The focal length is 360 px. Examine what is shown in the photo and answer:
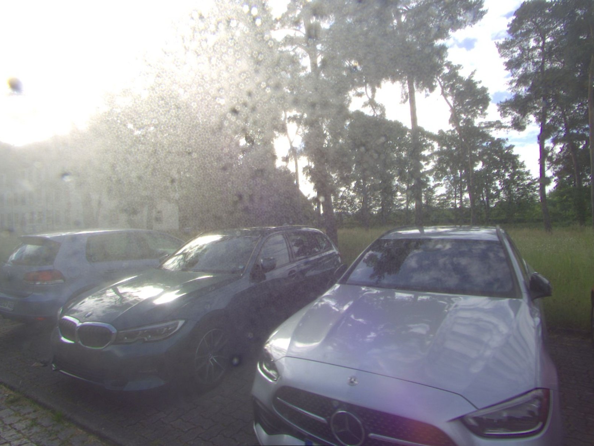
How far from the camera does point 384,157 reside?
12.1 metres

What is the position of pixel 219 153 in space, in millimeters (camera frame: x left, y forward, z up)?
(1912, 8939, 1645)

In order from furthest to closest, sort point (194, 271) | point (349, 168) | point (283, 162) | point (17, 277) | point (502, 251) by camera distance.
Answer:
point (349, 168)
point (283, 162)
point (17, 277)
point (194, 271)
point (502, 251)

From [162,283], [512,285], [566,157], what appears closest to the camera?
[512,285]

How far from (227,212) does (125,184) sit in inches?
387

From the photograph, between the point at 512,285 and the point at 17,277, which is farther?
the point at 17,277

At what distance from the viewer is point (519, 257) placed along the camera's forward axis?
338 cm

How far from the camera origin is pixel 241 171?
23.5 metres

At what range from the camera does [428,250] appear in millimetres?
3406

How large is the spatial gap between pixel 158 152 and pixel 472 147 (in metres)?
42.2

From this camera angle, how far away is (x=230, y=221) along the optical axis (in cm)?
2454

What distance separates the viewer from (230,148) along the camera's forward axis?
8950 mm

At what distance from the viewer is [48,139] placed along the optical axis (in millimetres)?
20211

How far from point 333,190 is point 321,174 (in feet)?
2.58

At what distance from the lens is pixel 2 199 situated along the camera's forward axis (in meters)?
68.0

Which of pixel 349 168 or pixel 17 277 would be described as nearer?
pixel 17 277

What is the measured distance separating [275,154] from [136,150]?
14.2 meters

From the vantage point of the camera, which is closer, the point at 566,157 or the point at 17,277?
the point at 17,277

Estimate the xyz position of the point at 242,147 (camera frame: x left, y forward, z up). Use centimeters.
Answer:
(137, 906, 179)

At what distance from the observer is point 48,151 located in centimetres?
2025

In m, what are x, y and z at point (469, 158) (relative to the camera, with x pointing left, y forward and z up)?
(-21.47, 46.03, 7.77)

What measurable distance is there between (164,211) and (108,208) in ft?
33.2

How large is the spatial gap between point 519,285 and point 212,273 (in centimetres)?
313
